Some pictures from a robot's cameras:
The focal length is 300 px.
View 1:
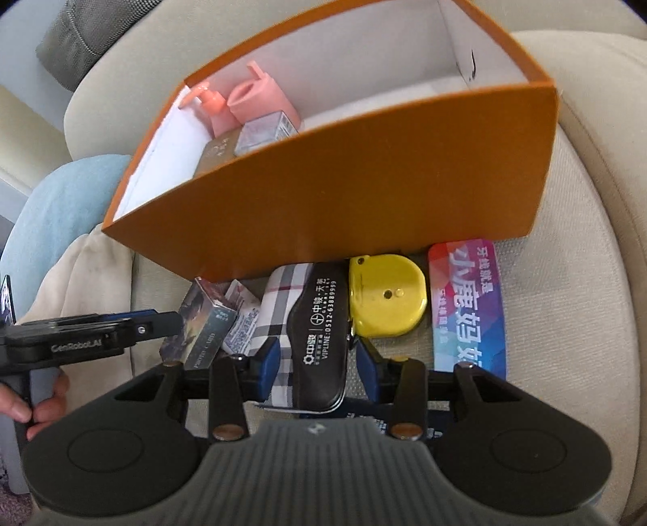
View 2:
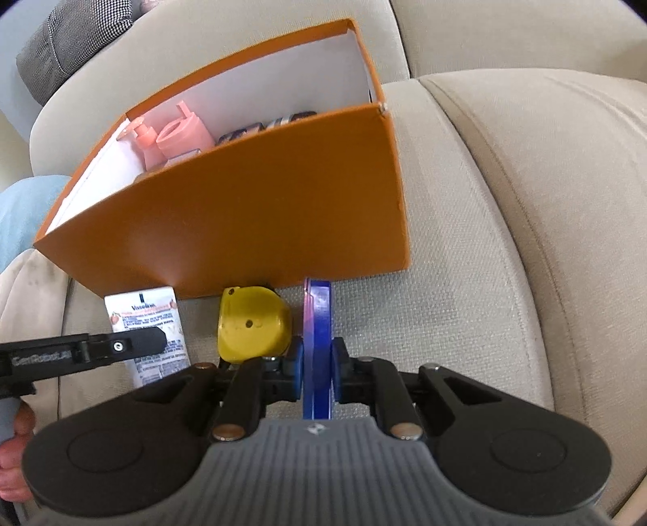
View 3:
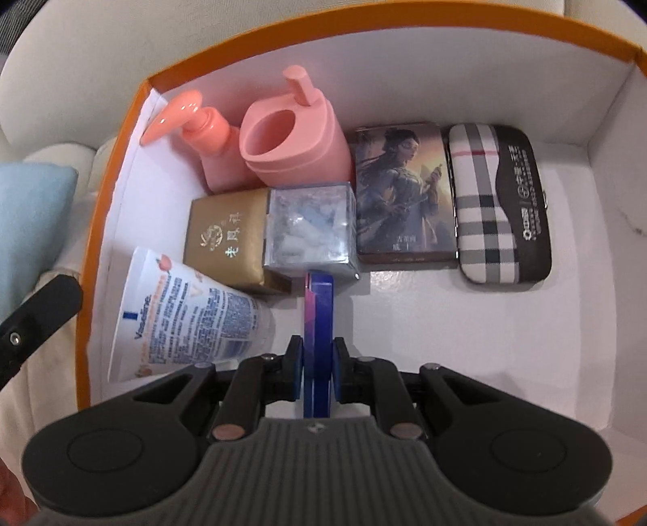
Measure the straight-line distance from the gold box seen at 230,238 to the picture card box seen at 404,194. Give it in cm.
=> 10.1 cm.
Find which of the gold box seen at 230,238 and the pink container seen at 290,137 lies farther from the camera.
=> The gold box.
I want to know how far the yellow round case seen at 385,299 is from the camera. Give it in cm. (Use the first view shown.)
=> 18.0 cm.
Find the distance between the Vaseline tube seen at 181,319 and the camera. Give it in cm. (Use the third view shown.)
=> 11.6 cm.
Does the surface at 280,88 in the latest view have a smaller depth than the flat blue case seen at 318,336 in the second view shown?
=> No.
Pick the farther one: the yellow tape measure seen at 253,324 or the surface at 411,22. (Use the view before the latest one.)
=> The surface at 411,22.
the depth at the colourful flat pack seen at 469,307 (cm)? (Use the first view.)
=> 15.9 cm.
